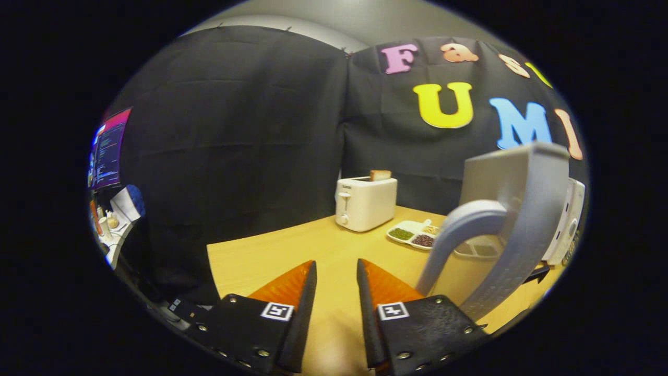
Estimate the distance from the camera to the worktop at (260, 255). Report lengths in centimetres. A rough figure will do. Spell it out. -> Thirty-three centimetres
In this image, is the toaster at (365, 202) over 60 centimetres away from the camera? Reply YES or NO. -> NO
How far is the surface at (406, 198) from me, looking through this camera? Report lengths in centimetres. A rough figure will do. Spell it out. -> Seventy-three centimetres
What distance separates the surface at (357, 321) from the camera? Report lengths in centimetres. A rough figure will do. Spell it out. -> Seventeen centimetres
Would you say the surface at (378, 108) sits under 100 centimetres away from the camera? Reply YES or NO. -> YES
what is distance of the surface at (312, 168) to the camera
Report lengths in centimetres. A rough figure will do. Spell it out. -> Eighty centimetres
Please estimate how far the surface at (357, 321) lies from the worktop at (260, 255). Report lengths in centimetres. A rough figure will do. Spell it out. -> Twenty-six centimetres
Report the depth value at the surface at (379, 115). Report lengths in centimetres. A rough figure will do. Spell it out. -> Seventy-six centimetres
